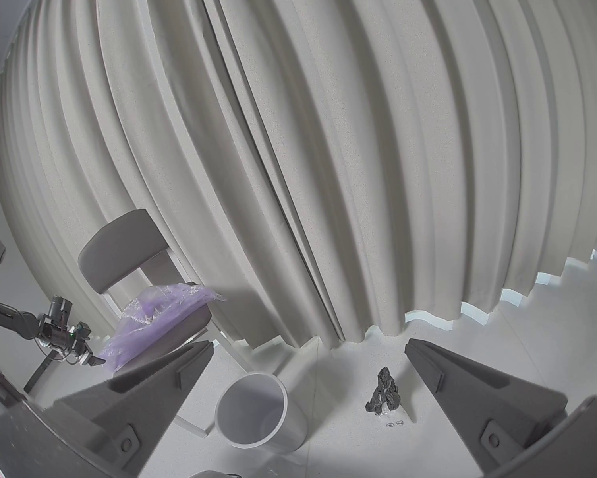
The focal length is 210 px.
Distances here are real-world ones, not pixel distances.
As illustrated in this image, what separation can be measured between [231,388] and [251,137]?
2.347ft

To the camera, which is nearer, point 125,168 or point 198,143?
point 198,143

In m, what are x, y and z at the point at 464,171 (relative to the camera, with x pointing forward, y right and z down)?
(0.420, 0.426, -0.176)

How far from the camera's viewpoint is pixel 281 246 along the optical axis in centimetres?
58.5

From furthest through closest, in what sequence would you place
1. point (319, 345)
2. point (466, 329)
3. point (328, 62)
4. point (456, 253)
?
point (319, 345) > point (466, 329) > point (456, 253) > point (328, 62)

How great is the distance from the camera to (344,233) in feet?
2.011

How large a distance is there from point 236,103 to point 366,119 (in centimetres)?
31.3

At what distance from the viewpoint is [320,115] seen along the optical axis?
478mm

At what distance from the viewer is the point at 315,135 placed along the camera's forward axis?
50.1 cm

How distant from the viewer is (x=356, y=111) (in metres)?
0.420

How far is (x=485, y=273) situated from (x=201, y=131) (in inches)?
40.08

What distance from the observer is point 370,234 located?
1.831 ft

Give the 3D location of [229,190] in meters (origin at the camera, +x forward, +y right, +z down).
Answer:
(0.566, -0.197, -0.138)

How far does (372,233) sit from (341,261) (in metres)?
0.127

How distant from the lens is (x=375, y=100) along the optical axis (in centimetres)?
44.3

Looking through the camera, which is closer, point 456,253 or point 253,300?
point 456,253

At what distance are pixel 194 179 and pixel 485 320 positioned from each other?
1.209 metres

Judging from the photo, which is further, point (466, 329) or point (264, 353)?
point (264, 353)

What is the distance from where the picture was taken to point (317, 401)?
622 millimetres

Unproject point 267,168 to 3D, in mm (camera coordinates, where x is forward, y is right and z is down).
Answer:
(494, -77, -176)

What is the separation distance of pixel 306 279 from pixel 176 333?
424 mm

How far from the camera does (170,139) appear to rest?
54.8cm

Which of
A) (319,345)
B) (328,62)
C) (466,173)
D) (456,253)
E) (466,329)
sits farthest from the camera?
(319,345)
